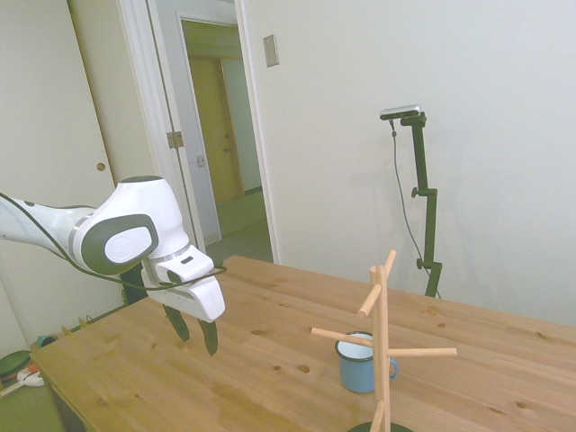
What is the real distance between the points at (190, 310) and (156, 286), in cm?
9.9
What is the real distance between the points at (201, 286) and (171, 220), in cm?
11.9
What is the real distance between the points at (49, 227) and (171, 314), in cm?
27.0
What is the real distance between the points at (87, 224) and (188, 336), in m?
0.33
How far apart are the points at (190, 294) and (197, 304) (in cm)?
2.2
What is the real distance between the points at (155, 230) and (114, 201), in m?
0.07
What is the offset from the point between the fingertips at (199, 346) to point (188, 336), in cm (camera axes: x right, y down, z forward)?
-2.9, -1.0, 2.7
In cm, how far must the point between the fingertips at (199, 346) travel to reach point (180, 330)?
5.0
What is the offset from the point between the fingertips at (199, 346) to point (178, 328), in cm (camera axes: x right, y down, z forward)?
-4.3, -3.4, 0.7
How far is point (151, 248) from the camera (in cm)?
55.1
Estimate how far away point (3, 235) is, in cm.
50.4
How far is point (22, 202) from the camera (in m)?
0.52
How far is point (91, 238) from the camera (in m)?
0.50
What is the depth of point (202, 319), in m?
0.63
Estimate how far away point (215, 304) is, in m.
0.60
